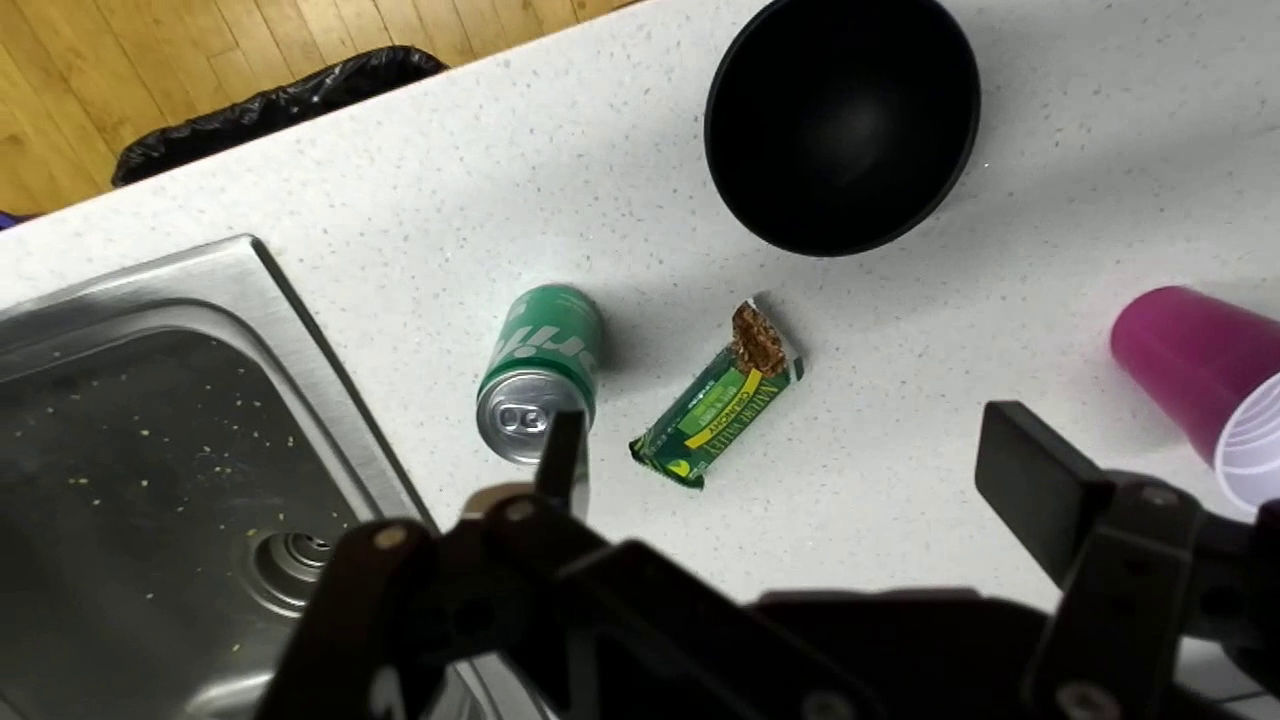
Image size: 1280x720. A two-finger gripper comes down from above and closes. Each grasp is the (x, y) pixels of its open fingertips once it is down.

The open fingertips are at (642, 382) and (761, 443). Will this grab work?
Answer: Yes

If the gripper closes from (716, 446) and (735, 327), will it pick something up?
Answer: No

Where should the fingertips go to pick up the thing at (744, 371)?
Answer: [[677, 369], [757, 425]]

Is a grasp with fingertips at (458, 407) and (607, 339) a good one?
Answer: Yes

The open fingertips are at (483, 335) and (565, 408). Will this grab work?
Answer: Yes

